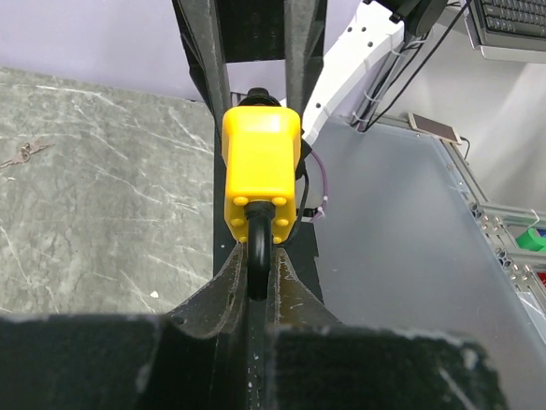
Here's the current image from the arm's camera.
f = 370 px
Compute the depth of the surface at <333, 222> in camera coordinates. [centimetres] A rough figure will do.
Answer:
Roughly 62 centimetres from the viewpoint.
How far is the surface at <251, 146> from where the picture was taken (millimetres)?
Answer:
It's 122 millimetres away.
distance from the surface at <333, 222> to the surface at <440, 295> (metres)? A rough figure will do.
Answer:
Estimated: 0.21 metres.
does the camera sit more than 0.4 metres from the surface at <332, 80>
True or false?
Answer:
true
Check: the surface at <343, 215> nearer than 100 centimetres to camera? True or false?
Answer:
true
